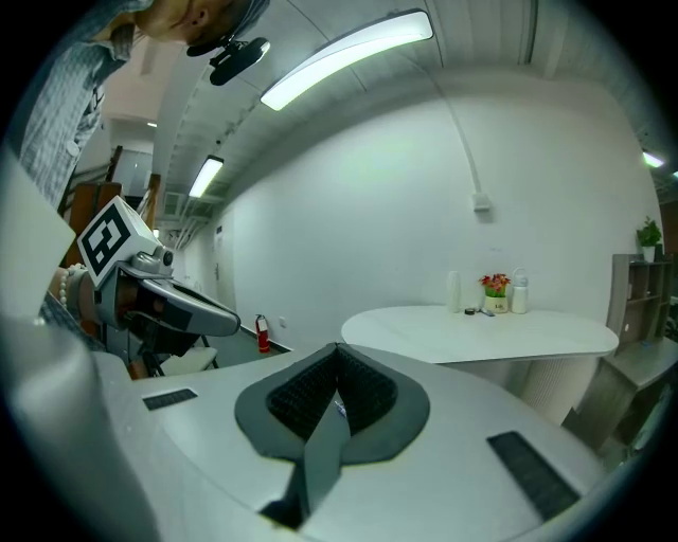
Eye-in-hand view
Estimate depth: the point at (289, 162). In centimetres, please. About 159.0 centimetres.
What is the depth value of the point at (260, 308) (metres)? About 1.963 metres.
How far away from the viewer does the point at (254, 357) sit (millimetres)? About 1640 millimetres.
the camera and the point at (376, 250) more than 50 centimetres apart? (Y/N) Y.
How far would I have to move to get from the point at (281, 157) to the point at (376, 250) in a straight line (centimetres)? About 166.9 centimetres.
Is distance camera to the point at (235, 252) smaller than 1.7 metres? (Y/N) N.
